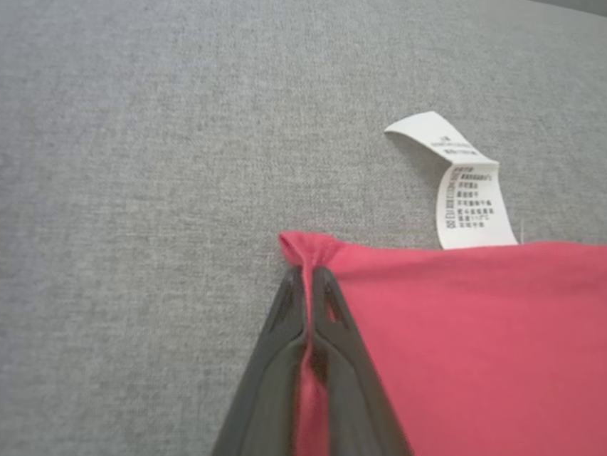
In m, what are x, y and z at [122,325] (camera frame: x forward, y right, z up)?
(0.088, -0.047, -0.025)

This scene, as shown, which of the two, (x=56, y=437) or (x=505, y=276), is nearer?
(x=56, y=437)

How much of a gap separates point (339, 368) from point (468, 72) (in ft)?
0.460

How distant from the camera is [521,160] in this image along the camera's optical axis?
128 millimetres

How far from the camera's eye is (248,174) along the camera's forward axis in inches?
4.42

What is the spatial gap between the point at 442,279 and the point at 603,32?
0.647ft

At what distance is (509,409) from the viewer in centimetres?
8.7

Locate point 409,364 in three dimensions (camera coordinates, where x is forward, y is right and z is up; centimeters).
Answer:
(9.1, 2.9, -3.7)

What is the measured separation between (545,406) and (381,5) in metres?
0.178

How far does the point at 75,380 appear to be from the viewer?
0.266 feet

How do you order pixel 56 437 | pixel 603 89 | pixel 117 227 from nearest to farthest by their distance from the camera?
1. pixel 56 437
2. pixel 117 227
3. pixel 603 89

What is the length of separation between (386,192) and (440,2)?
5.05 inches

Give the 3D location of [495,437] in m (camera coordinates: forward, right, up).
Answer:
(0.084, 0.049, -0.053)

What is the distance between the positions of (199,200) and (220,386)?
2.11 inches

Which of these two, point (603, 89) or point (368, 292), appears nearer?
point (368, 292)

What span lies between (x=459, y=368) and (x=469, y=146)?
8.0 centimetres

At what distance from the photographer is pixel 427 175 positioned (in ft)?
0.394

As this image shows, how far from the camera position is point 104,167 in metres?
0.108

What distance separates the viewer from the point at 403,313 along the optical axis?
0.098 metres

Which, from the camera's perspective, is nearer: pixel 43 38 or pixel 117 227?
pixel 117 227

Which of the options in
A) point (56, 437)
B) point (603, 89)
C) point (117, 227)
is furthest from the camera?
point (603, 89)

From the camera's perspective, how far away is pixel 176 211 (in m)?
0.104

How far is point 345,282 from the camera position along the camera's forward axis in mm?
100
